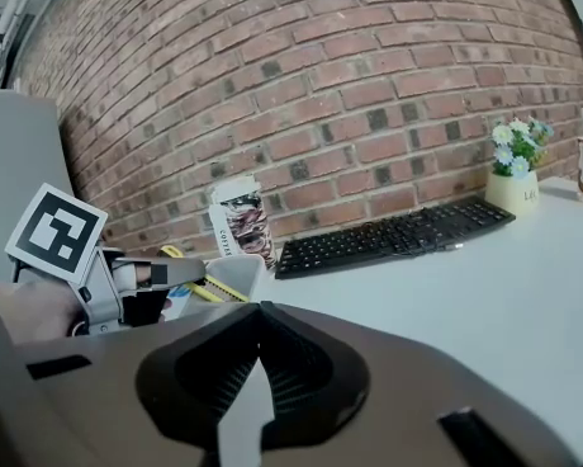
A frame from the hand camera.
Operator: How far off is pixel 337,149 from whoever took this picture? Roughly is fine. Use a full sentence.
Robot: Looking through the camera, pixel 337,149 is about 37 centimeters away.
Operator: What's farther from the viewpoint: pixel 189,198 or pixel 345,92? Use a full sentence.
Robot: Seen from the camera, of pixel 189,198 and pixel 345,92 the further one is pixel 189,198.
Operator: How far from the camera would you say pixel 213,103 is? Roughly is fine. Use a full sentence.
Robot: The depth of pixel 213,103 is 35 centimeters.
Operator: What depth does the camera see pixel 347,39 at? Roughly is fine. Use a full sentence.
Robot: The distance from the camera to pixel 347,39 is 28 centimeters.
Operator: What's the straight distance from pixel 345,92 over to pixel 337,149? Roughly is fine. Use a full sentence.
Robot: The 3D distance between pixel 345,92 and pixel 337,149 comes to 12 centimeters.
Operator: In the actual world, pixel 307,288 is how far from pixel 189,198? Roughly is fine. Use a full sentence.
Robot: The estimated distance from pixel 189,198 to pixel 307,288 is 37 centimeters.
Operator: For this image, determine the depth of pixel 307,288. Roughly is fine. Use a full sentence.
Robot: The distance from the camera to pixel 307,288 is 30 centimeters.
